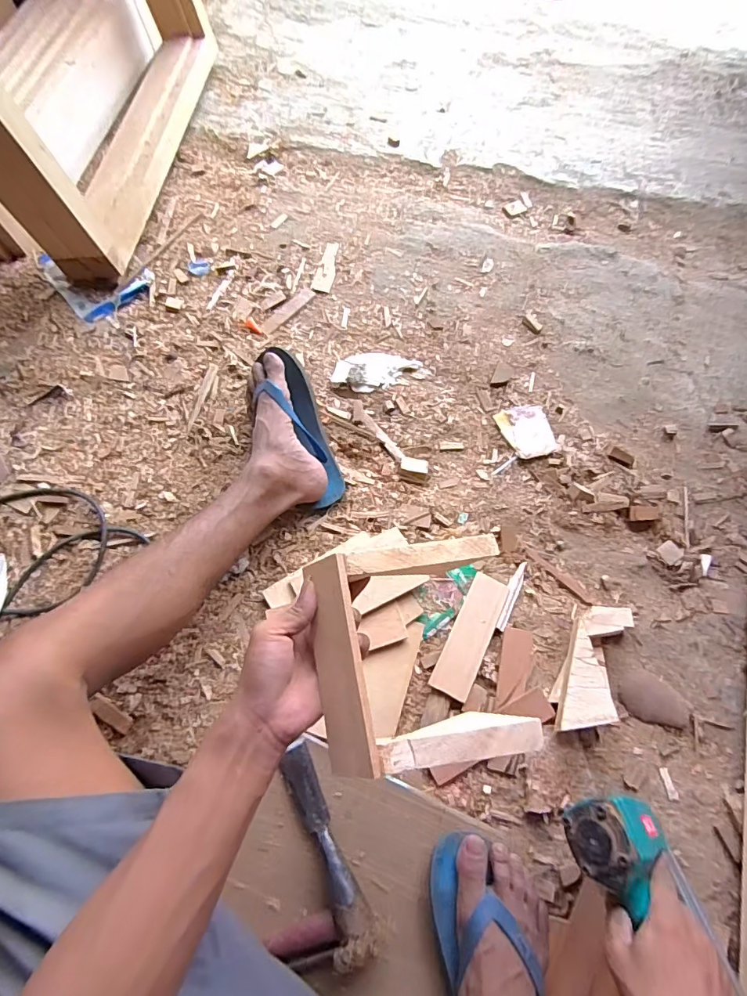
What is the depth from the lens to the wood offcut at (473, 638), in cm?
60.8
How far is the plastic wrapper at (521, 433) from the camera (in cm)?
74.8
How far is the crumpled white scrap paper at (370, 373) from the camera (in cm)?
79.1
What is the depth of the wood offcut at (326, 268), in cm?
87.9
